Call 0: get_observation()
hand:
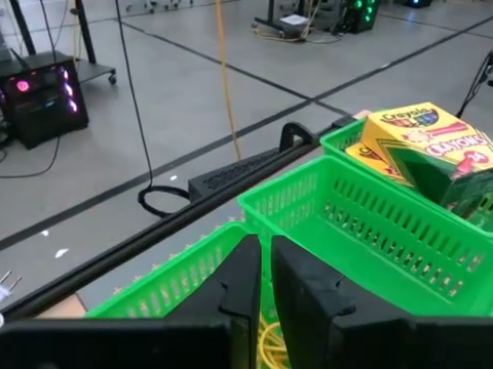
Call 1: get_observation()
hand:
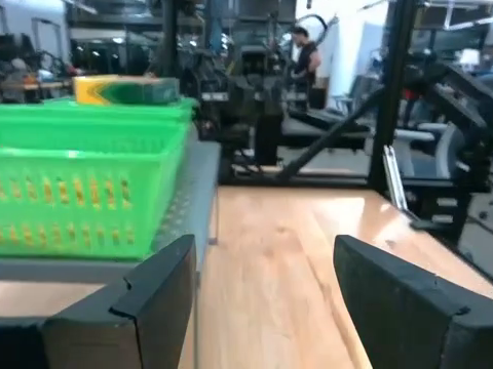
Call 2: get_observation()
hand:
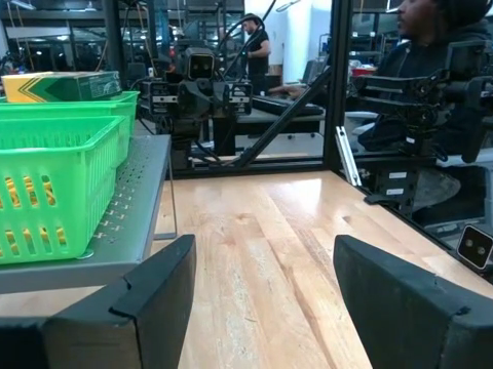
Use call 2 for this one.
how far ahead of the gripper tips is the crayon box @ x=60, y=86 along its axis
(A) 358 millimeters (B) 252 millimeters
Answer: (B)
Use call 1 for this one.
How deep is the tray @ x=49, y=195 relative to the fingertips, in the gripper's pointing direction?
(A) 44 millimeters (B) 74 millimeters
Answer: (A)
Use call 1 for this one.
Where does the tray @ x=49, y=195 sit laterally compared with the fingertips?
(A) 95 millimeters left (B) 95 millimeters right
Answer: (A)
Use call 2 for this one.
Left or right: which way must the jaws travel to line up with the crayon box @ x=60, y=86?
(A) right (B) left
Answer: (B)
